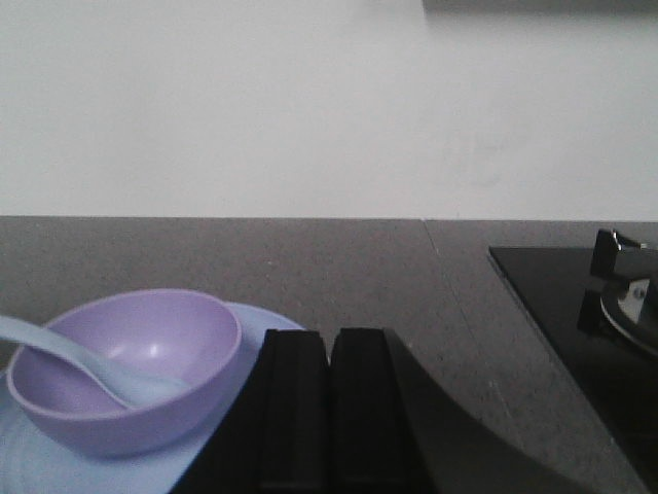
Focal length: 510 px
> closer to camera: the point at (365,438) or the point at (373,260)?
The point at (365,438)
> What is the distance between the point at (373,260) and the point at (642,306), measured point to point?
25 cm
> Which sits further from the lens, the point at (20,42) or the point at (642,306)?
The point at (20,42)
> If I'm looking through this camera, how far away is the point at (358,69)?
62 cm
